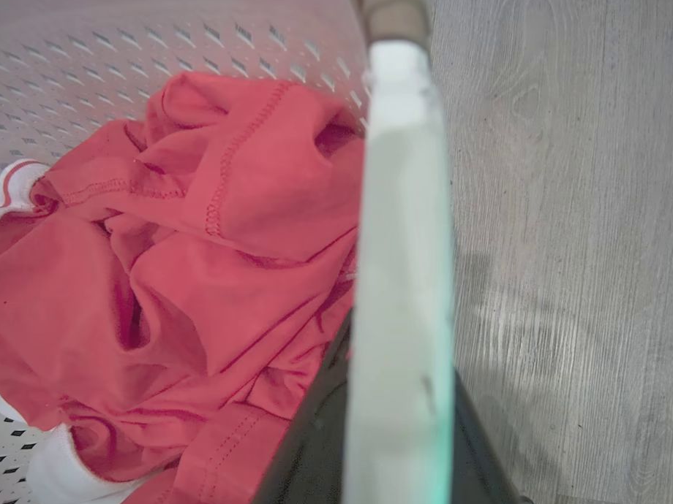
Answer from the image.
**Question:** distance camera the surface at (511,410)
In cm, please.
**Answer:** 32.9

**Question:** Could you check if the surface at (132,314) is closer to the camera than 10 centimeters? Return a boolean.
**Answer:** false

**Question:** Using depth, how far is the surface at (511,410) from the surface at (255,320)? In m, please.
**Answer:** 0.302

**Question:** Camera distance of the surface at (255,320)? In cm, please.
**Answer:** 14.1

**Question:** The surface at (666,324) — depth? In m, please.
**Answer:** 0.310

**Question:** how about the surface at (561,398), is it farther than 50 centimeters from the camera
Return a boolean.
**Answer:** false

